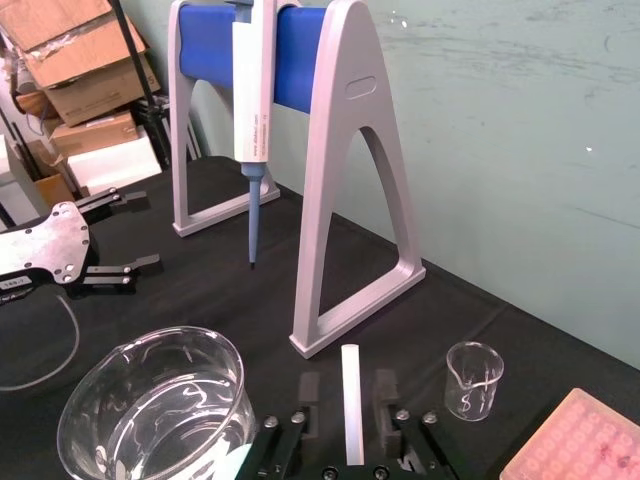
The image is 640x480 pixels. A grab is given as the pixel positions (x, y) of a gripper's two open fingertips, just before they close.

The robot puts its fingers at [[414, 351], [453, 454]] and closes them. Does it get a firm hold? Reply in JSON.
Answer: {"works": false, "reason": "slips"}

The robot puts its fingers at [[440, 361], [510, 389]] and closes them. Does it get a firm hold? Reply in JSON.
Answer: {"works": true}

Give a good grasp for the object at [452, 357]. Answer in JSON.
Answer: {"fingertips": [[430, 373], [511, 398]]}

